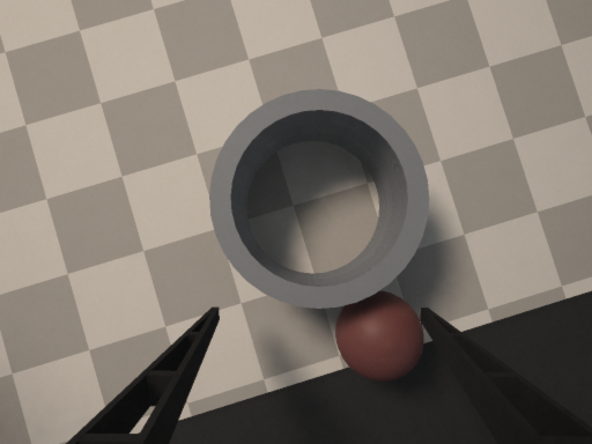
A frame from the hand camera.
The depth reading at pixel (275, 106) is 6 inches.
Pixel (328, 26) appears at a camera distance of 8 inches.
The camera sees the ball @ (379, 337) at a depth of 6 inches.
